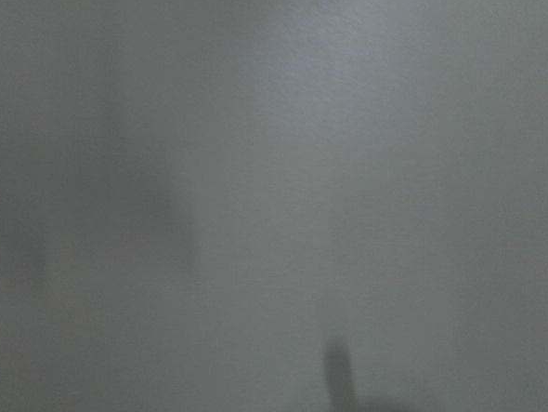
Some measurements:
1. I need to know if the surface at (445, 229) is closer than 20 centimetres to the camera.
no
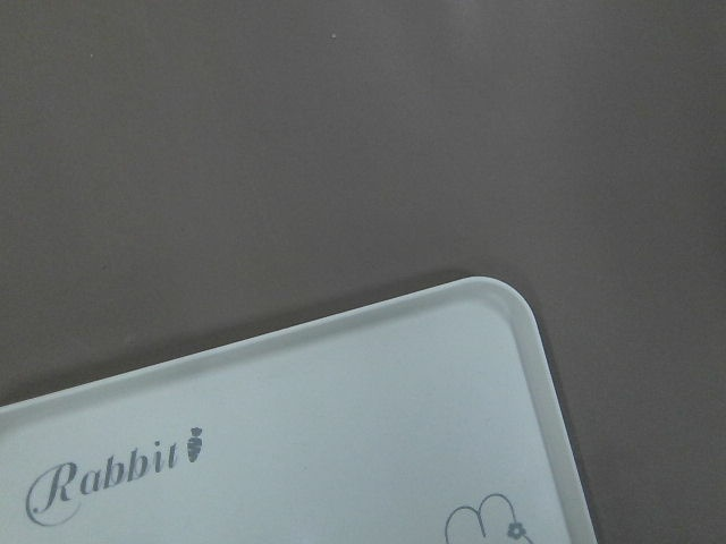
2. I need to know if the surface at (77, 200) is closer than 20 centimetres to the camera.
no
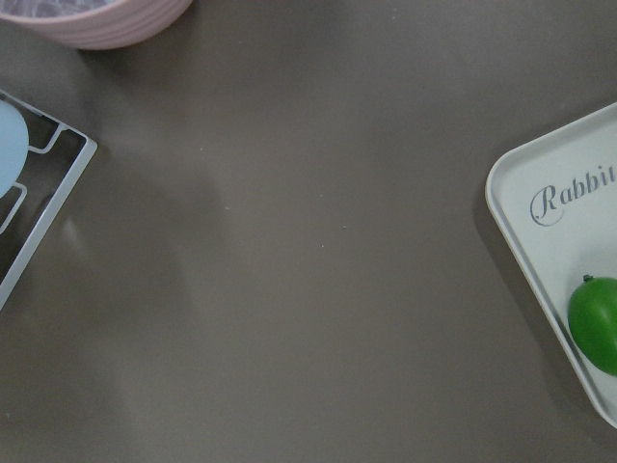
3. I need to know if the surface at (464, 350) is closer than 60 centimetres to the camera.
yes
